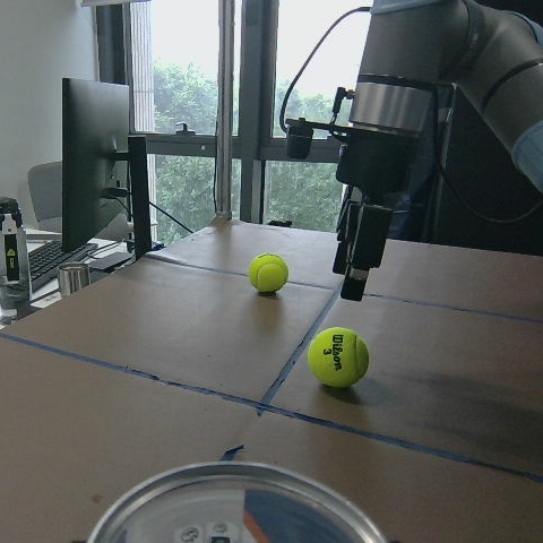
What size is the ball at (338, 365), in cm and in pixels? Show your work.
True size: about 6.7 cm
Edges: (338, 327), (338, 387)
Size in the image = 387 - 327 = 60 px
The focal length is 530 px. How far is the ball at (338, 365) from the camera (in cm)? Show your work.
Depth = focal length * true size / size in the image = 530 * 6.7 / 60 = 59.2 cm
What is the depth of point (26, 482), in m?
0.456
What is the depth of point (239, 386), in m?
0.611
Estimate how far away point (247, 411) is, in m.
0.563
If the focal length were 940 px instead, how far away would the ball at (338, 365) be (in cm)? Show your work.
Depth = focal length * true size / size in the image = 940 * 6.7 / 60 = 105.0 cm
